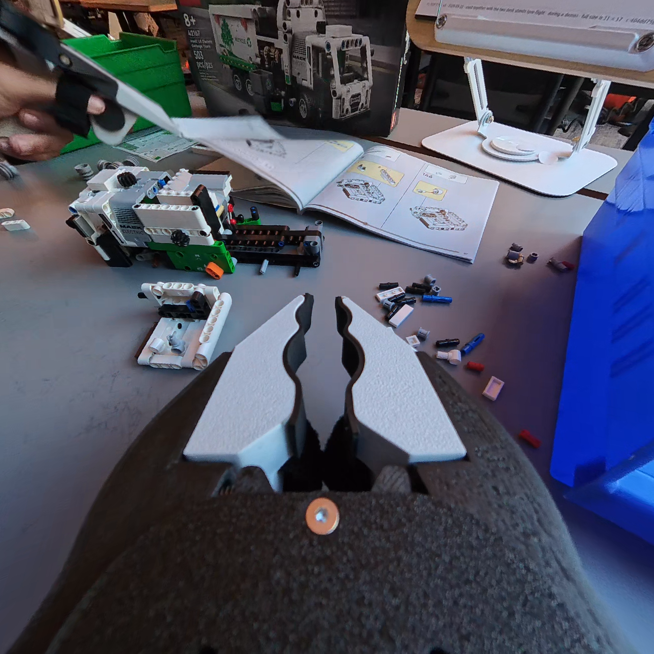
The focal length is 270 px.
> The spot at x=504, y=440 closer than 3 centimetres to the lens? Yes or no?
No.
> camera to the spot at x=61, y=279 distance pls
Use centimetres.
26.0
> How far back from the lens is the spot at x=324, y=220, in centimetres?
31.1
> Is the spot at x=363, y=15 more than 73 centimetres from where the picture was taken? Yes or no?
No.
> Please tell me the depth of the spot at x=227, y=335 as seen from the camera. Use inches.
8.5
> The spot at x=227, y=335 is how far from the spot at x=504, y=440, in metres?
0.193
